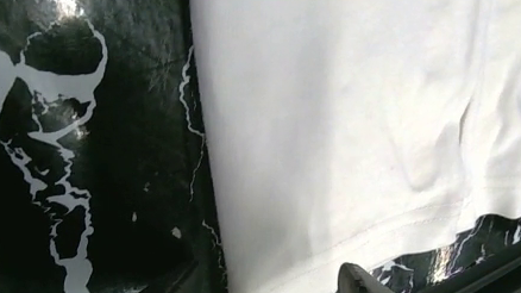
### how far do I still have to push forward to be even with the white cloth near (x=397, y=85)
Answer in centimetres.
5.6 cm ahead.

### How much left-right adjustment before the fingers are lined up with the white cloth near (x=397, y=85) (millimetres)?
Should be 45 mm right.

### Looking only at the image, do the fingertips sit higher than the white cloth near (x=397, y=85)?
No.

